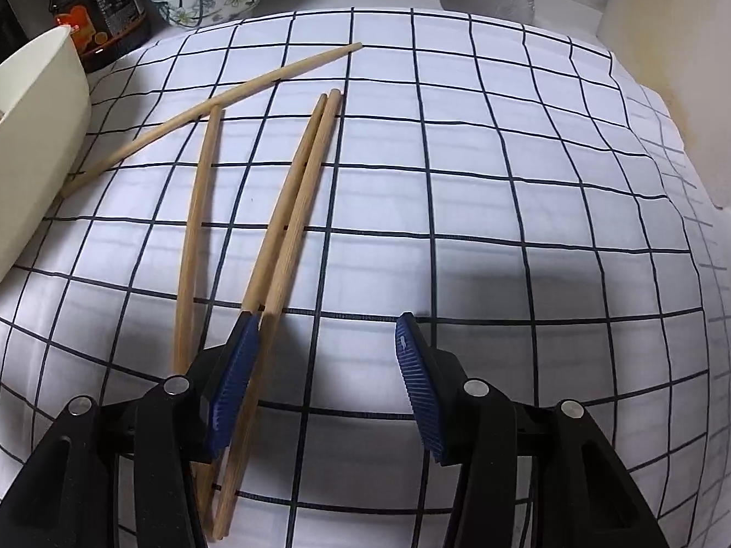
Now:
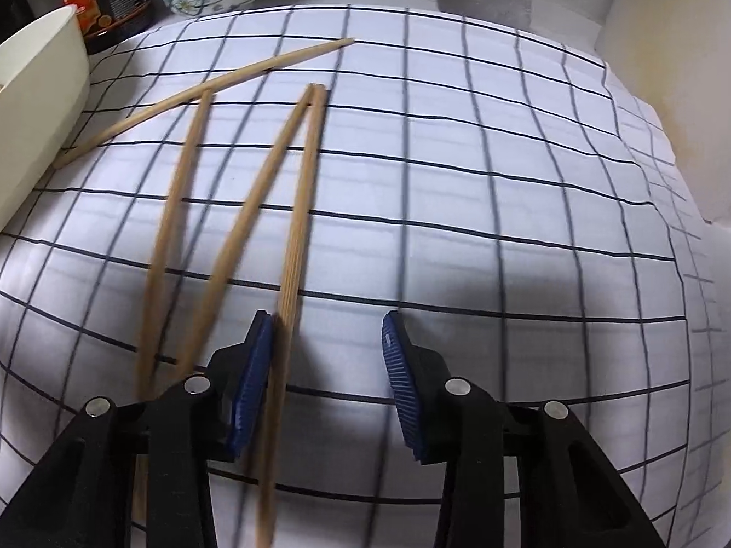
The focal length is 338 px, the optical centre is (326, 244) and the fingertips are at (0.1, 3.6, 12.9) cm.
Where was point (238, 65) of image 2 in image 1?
[245, 77]
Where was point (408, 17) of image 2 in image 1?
[414, 17]
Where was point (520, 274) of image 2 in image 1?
[544, 280]
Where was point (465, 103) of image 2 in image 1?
[478, 105]
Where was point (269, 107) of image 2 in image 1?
[282, 121]
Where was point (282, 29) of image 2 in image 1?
[286, 37]
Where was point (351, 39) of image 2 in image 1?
[359, 44]
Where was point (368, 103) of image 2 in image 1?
[382, 111]
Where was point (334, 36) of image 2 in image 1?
[342, 41]
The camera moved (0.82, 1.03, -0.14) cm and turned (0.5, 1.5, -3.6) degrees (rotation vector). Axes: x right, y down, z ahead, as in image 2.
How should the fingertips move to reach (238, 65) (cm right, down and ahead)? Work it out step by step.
Match in image 1: (245, 77)
Lens distortion: too large to triangulate
Estimated depth ≈ 21.7 cm
Right of the camera ≈ -6.5 cm
Down from the camera ≈ -13.2 cm
From the fingertips = (right, down, depth) - fingertips = (-6.5, -13.2, 21.7) - (0.1, 3.6, 12.9) = (-6.6, -16.8, 8.8) cm
Between the fingers? no
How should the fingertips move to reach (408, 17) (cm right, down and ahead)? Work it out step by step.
Match in image 1: (414, 17)
Lens distortion: too large to triangulate
Estimated depth ≈ 21.9 cm
Right of the camera ≈ 6.6 cm
Down from the camera ≈ -18.2 cm
From the fingertips = (right, down, depth) - fingertips = (6.6, -18.2, 21.9) - (0.1, 3.6, 12.9) = (6.5, -21.8, 9.0) cm
Between the fingers? no
